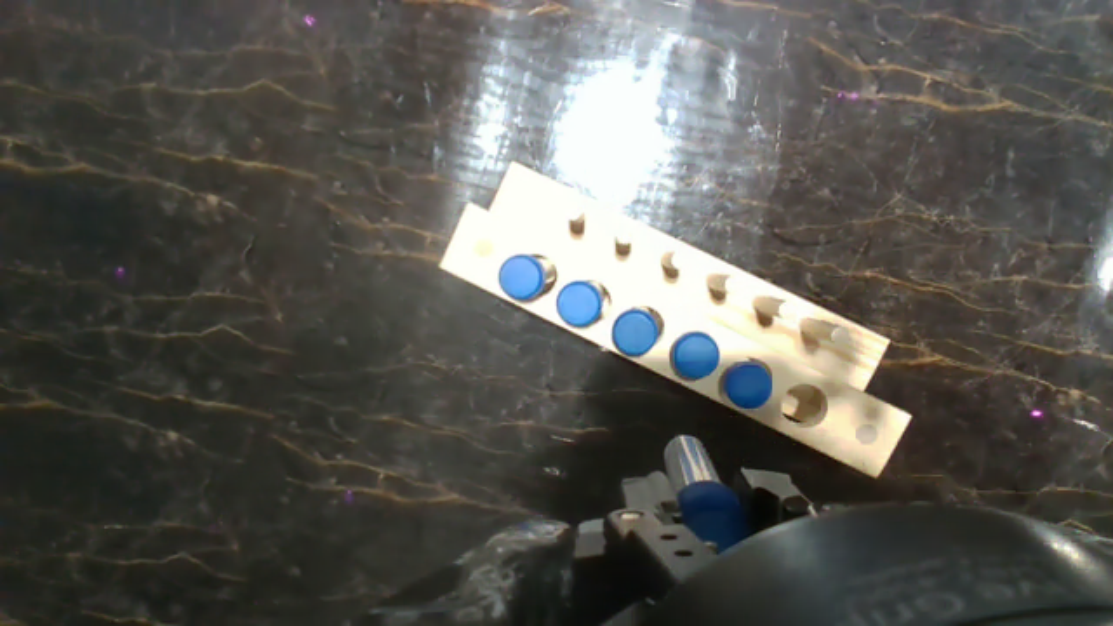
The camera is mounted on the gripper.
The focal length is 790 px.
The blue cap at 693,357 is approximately 0.022 metres in width.
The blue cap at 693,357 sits 0.356 metres from the camera.
